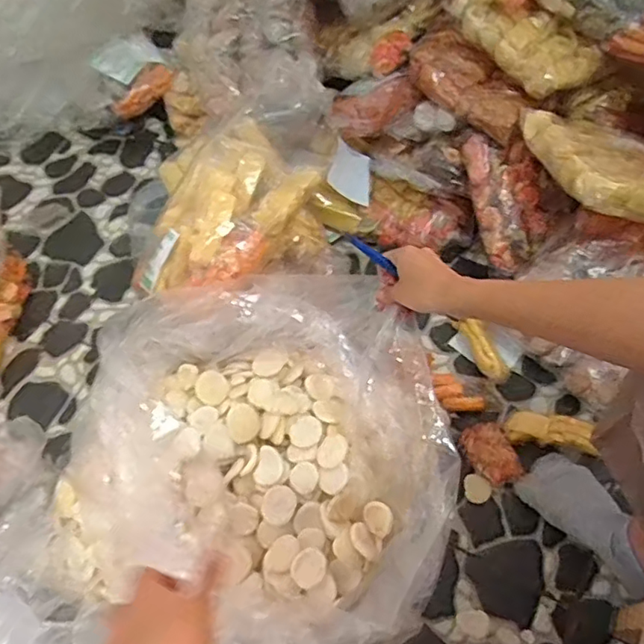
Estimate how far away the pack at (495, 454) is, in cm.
73.1
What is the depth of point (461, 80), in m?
0.80
